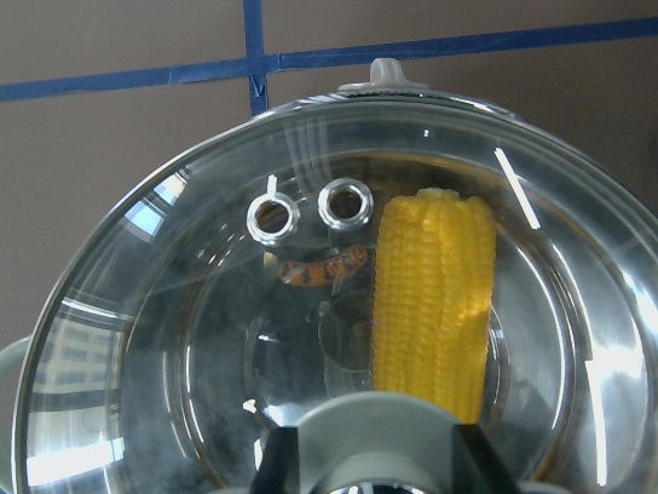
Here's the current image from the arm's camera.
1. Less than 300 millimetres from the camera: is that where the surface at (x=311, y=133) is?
Yes.
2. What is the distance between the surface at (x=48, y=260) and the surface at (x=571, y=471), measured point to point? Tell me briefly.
About 299 millimetres, straight-line.
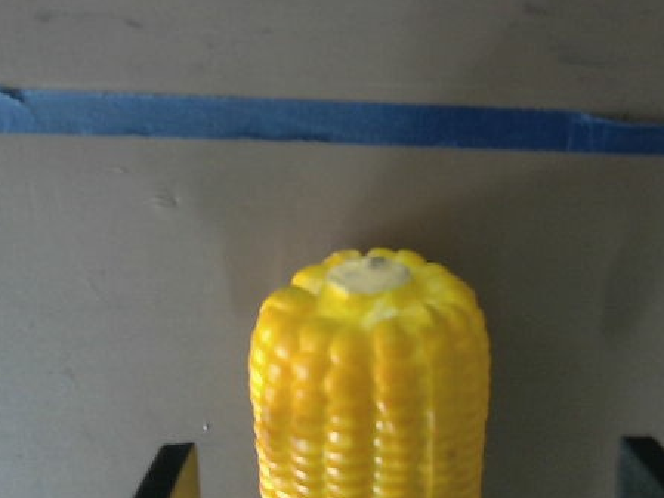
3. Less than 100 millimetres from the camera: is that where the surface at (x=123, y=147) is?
No.
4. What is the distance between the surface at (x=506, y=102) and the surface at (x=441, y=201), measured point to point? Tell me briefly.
About 27 millimetres, straight-line.
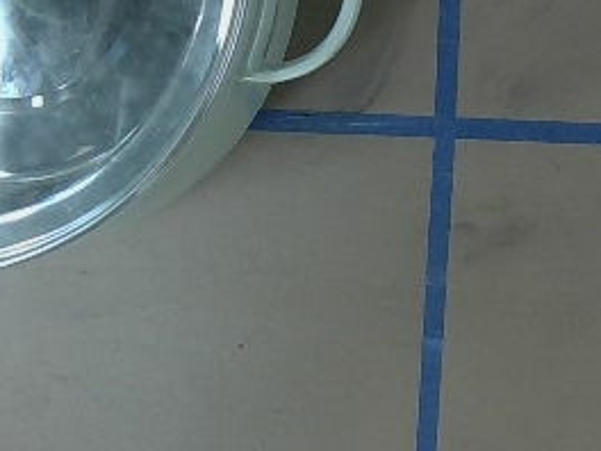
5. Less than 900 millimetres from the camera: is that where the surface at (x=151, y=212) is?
Yes.
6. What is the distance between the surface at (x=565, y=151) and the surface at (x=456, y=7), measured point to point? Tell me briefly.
About 83 millimetres, straight-line.
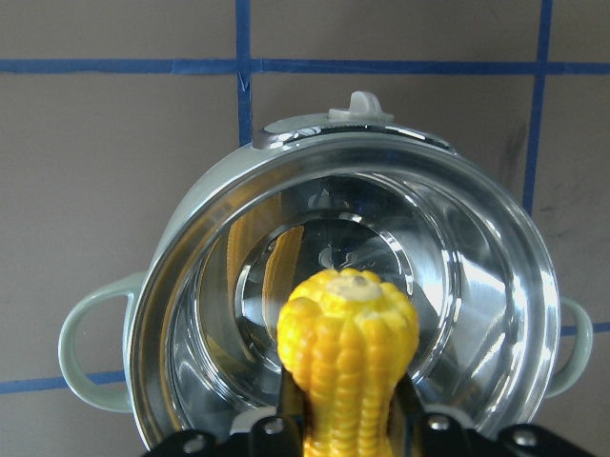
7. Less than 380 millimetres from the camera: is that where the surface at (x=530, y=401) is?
Yes.
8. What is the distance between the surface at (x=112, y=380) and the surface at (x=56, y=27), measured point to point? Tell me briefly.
About 268 millimetres, straight-line.
